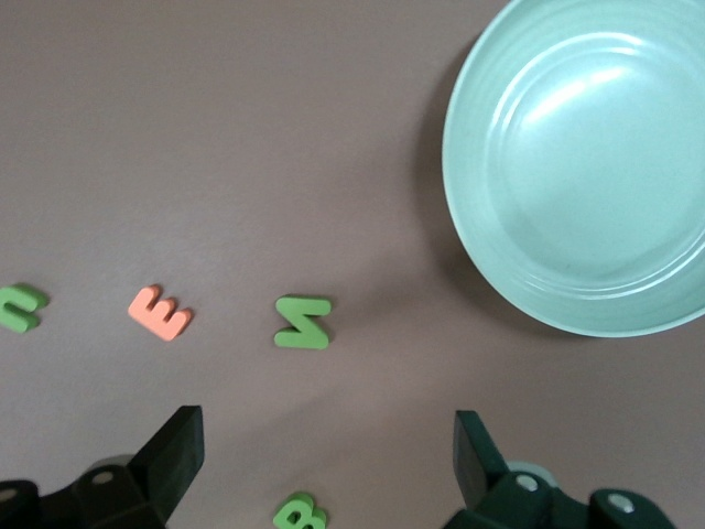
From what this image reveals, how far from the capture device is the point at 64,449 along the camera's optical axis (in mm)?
266

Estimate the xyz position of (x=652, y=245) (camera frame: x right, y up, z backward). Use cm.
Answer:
(17.7, 1.4, -25.2)

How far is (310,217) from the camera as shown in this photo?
25.0cm

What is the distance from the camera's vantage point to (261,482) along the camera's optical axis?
27.2 cm

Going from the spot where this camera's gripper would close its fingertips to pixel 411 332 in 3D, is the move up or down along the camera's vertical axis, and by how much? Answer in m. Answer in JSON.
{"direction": "up", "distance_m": 0.024}

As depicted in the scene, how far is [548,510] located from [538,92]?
0.219 metres

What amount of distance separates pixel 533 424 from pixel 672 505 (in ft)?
0.366

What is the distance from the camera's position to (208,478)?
27.1 centimetres

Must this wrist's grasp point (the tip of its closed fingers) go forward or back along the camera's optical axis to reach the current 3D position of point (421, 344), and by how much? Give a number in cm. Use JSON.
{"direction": "forward", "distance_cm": 9.8}

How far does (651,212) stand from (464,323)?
128mm

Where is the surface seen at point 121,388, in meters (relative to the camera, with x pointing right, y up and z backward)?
(-0.144, -0.074, -0.261)

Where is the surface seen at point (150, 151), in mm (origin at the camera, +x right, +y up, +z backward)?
(-118, 67, -243)

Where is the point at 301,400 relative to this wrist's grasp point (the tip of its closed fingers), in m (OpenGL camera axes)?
(-0.024, -0.019, -0.101)

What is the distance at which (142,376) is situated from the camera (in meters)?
0.261

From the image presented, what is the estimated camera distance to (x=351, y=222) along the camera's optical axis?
25.1 cm

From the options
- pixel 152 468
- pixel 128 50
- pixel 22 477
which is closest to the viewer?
pixel 152 468

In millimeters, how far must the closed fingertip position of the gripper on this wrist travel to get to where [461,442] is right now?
51

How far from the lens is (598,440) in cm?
27.3

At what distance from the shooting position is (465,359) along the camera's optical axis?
26.4 centimetres

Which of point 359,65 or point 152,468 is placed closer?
point 152,468

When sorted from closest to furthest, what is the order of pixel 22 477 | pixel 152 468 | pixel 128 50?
1. pixel 152 468
2. pixel 128 50
3. pixel 22 477

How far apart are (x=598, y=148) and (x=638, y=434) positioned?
7.25 inches

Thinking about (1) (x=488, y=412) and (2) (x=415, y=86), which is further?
(1) (x=488, y=412)

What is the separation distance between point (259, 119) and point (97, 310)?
5.87 inches

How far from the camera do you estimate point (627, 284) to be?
251mm

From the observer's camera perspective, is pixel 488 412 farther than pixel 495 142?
Yes

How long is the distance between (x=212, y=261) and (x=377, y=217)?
0.331ft
